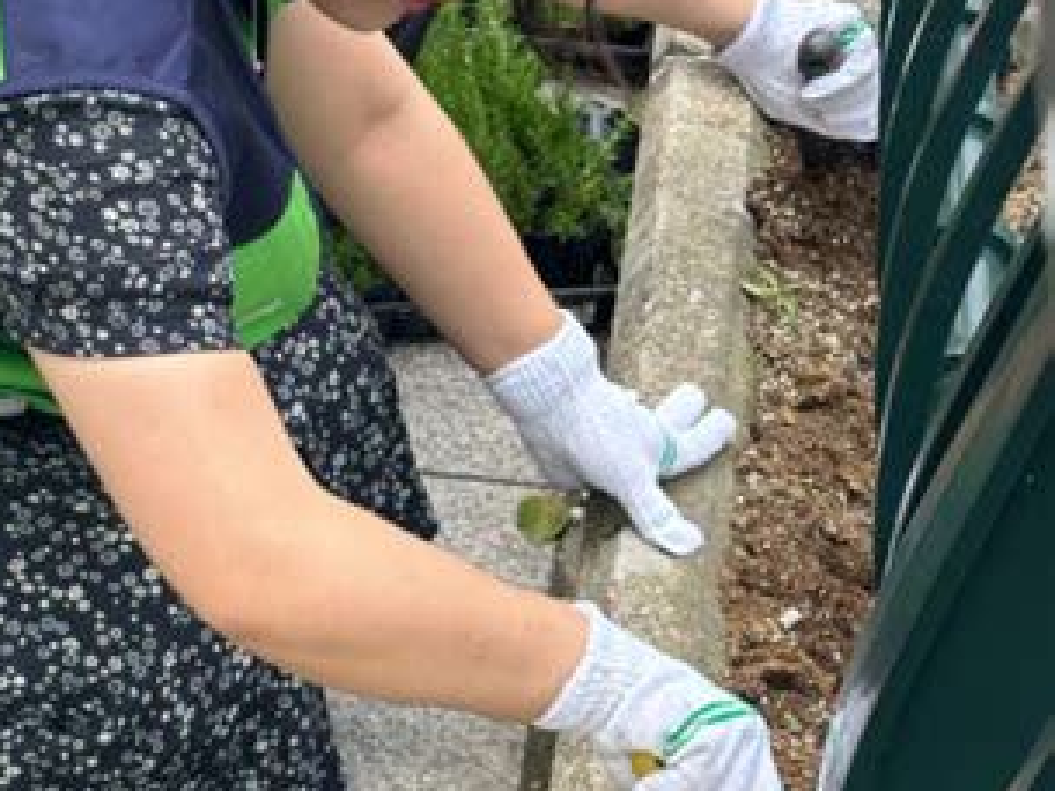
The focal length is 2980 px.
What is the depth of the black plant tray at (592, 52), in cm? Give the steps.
Edge pixels: (530, 43), (653, 48)
Physical size ≈ 15.0 cm
Apparent size = √((653 - 530)² + (48 - 43)²) = 123 px
Depth = focal length × physical size / apparent size = 2980 × 15.0 / 123 = 363.4 cm
